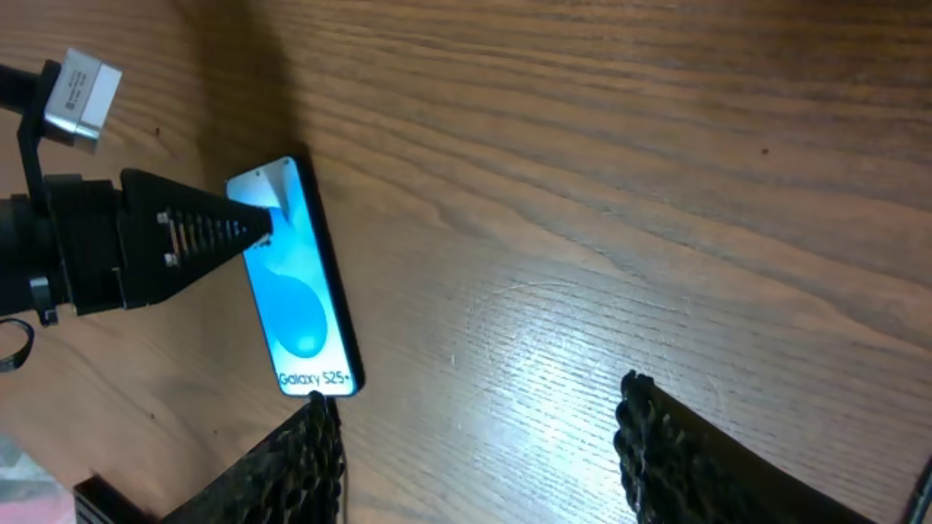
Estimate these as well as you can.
Input: Please tell me the depth of the phone at 293,271 as seen from the camera. (Unit: millimetres) Number only.
Output: 303
Input: Work out how long the phone at 293,271 is. (Unit: millimetres) Number only.
Output: 153
